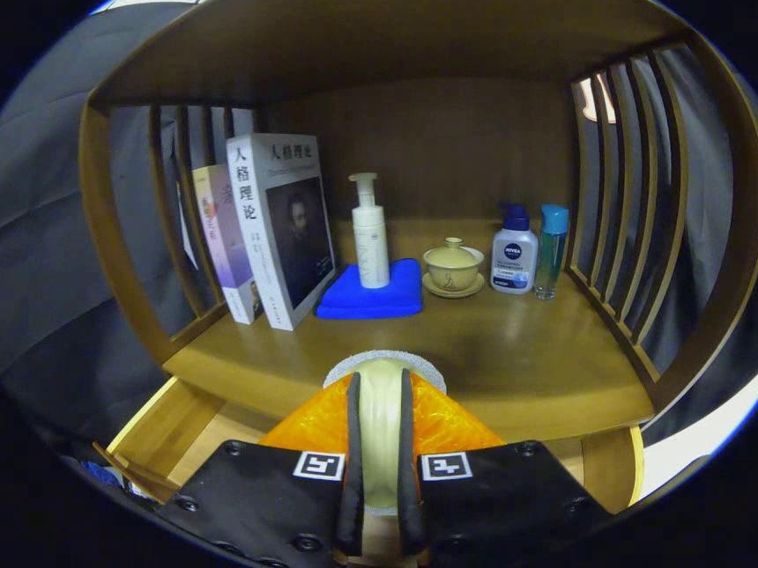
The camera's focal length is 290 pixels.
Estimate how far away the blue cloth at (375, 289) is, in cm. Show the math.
Physical size ≈ 12.9 cm
Endpoints: (324, 293), (420, 286)
Size in pixels = √((420 − 324)² + (293 − 286)²) = 96 px
Distance = focal length × physical size / size in pixels = 290 × 12.9 / 96 = 39.0 cm
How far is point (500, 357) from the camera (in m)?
0.265
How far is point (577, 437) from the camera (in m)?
0.149
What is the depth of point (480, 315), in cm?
34.3
